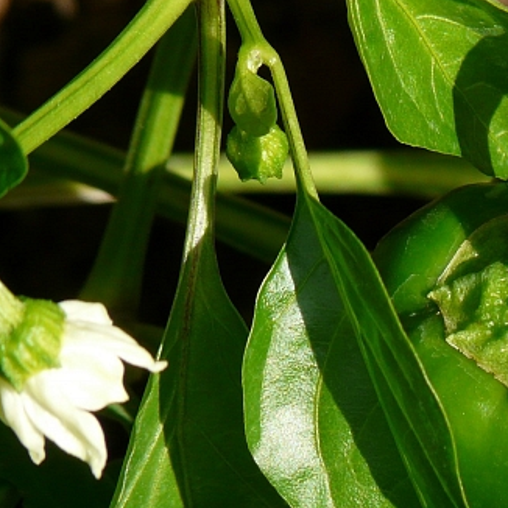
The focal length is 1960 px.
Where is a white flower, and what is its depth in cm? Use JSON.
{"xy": [64, 379], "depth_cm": 28.8}
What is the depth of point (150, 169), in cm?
39.2
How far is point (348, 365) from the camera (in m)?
0.319
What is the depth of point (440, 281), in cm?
34.6
